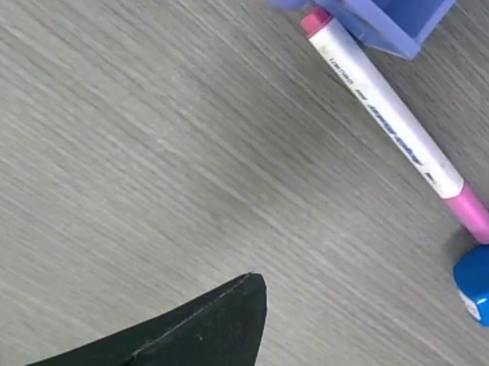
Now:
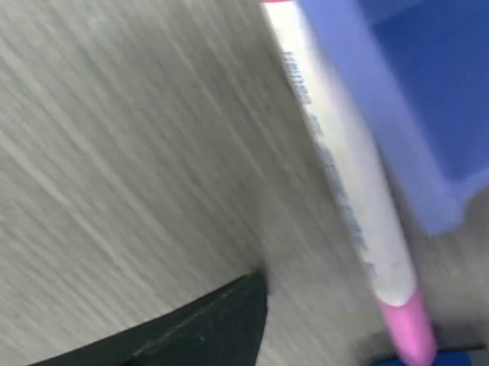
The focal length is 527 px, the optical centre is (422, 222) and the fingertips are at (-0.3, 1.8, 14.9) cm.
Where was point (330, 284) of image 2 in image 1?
[410, 204]
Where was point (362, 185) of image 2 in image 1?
[401, 121]
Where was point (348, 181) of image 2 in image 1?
[391, 120]
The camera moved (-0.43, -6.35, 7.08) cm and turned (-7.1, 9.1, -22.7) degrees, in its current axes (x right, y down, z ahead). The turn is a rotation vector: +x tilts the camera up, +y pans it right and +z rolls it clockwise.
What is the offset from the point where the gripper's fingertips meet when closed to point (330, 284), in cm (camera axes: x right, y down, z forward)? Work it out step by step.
In image 1: (410, 204)
Lens distortion: small
Without the rotation = (410, 204) rotated by (7.1, -9.1, 22.7) degrees = (348, 119)
Parallax in y = 119 - 284 = -165 px
Pixels from centre = 119 - 222 = -103 px
Depth = (focal length * move down - pixels from centre * move ahead) / parallax = (527 * (-6.35) - (-103) * 7.08) / (-165) = (-3346.45 - (-729.24)) / (-165) = -2617.21 / (-165) = 15.9 cm
Right of the camera = (x - centre x) * depth / focal length = (330 - 422) * 15.9 / 527 = -2.8 cm
Down from the camera = (y - centre y) * depth / focal length = (284 - 222) * 15.9 / 527 = 1.9 cm
From the fingertips = (right, down, depth) - fingertips = (-2.8, 1.9, 15.9) - (-0.3, 1.8, 14.9) = (-2.5, 0.1, 1.0) cm
If I closed now, would that point be between the fingertips? maybe
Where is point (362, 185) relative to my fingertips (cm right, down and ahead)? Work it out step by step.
In image 1: (401, 121)
Lens distortion: small
Without the rotation = (401, 121) rotated by (7.1, -9.1, 22.7) degrees = (372, 34)
Parallax in y = 34 - 185 = -151 px
Pixels from centre = 34 - 222 = -188 px
Depth = (focal length * move down - pixels from centre * move ahead) / parallax = (527 * (-6.35) - (-188) * 7.08) / (-151) = (-3346.45 - (-1331.04)) / (-151) = -2015.41 / (-151) = 13.3 cm
Right of the camera = (x - centre x) * depth / focal length = (362 - 422) * 13.3 / 527 = -1.5 cm
Down from the camera = (y - centre y) * depth / focal length = (185 - 222) * 13.3 / 527 = -0.9 cm
From the fingertips = (right, down, depth) - fingertips = (-1.5, -0.9, 13.3) - (-0.3, 1.8, 14.9) = (-1.2, -2.7, -1.6) cm
If I closed now, would that point be between the fingertips? no
